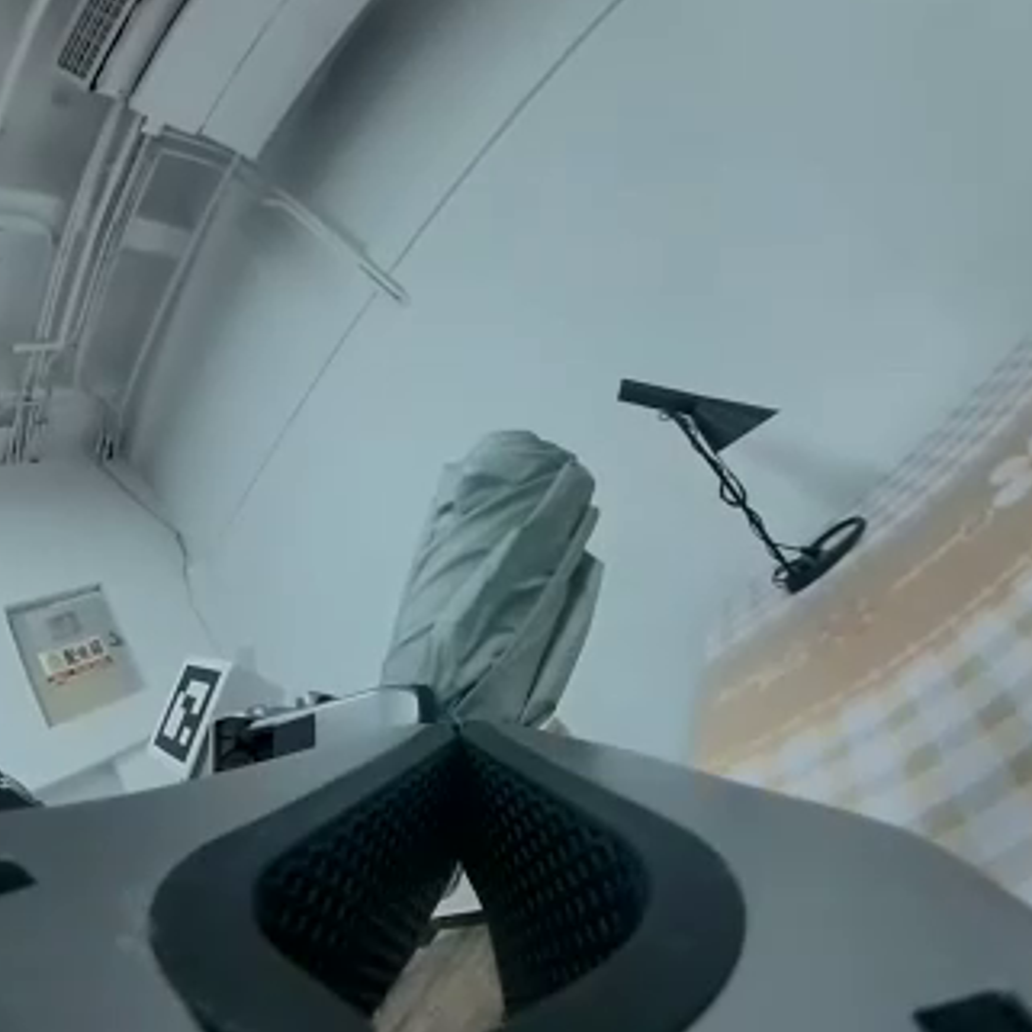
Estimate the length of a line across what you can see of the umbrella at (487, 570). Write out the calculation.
True size ≈ 8.7 cm
Edges: (416, 547), (593, 606)
Apparent size = √((593 - 416)² + (606 - 547)²) = 187 px
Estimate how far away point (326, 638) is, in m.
1.89
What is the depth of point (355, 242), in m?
1.63
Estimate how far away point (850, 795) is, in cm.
31.0
